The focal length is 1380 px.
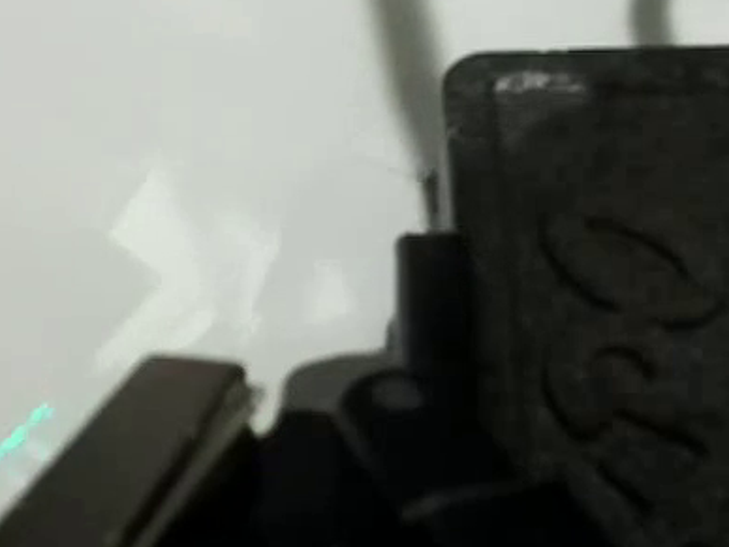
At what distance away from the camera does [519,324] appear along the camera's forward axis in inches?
6.02

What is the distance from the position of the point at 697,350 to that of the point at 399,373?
40 mm

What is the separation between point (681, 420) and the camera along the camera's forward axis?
145 millimetres

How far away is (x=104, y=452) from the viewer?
0.115m

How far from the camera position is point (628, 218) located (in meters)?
0.159

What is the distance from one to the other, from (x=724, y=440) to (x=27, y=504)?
0.073 metres

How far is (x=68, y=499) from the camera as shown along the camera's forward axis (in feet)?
0.358

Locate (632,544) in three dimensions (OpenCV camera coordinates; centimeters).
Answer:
(2.7, 2.7, 13.9)

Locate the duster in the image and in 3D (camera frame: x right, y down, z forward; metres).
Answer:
[675, 218], at (0.036, -0.006, 0.159)

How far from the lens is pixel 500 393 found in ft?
0.482

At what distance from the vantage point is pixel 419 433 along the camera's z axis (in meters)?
0.119

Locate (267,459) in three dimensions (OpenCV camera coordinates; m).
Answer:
(-0.008, 0.016, 0.123)

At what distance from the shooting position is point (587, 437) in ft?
0.476
